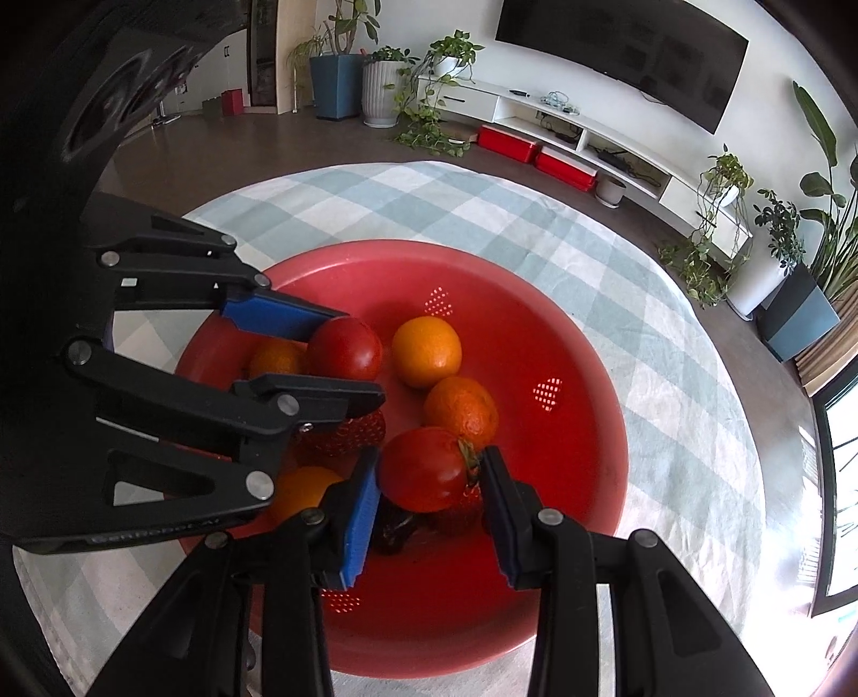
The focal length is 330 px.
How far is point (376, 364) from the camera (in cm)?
12.8
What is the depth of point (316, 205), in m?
0.278
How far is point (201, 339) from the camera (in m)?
0.119
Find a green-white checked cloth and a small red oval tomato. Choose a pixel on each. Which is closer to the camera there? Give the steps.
Green-white checked cloth: pixel (695, 480), depth ≈ 17.5 cm
Small red oval tomato: pixel (421, 470), depth ≈ 10.4 cm
Comparison: 10.4 < 17.5
Answer: small red oval tomato
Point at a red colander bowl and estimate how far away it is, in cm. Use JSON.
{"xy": [436, 608], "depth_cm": 9.7}
